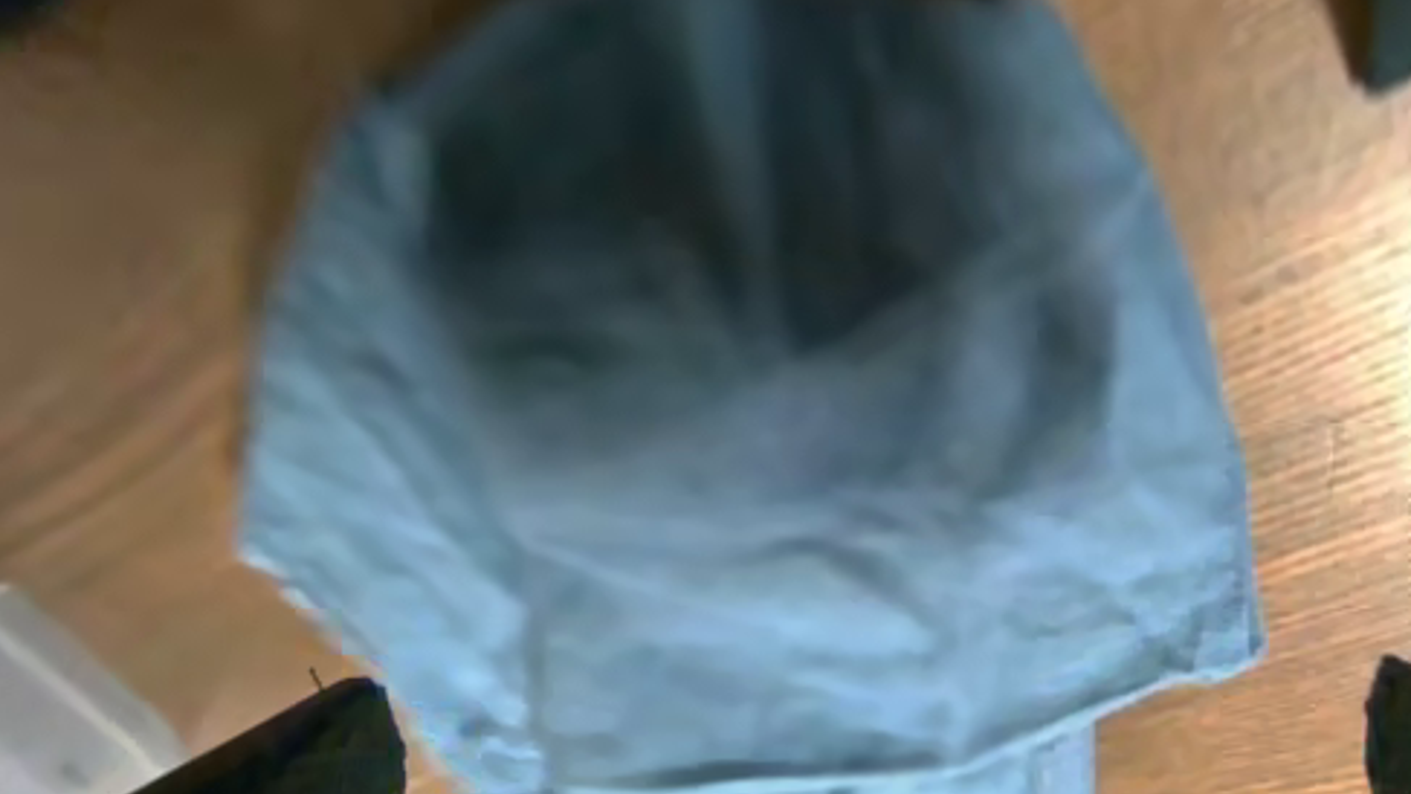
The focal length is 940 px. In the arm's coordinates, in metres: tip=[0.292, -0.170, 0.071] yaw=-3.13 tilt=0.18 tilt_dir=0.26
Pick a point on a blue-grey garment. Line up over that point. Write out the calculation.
Blue-grey garment: at (766, 404)
Going straight down, the gripper lands at: (909, 447)
Gap right in the picture ~ -0.021 m
Gap up in the picture ~ 0.006 m
Picture right, in the arm's axes = (cos(yaw), sin(yaw)) = (cos(-3.13), sin(-3.13)) = (-1.000, -0.012)
Picture up, in the arm's axes = (-sin(yaw), cos(yaw)) = (0.012, -1.000)
Move = gap right * picture right + gap up * picture up = -0.021 * (-1.000, -0.012) + 0.006 * (0.012, -1.000) = (0.021, -0.006) m
New position = tip + move = (0.292, -0.170) + (0.021, -0.006) = (0.313, -0.176) m
Length of the move = sqrt(0.021**2 + (-0.006)**2) = 0.022 m
Lined up to begin with (within 0.02 m)? 0.022 >= 0.02, so no
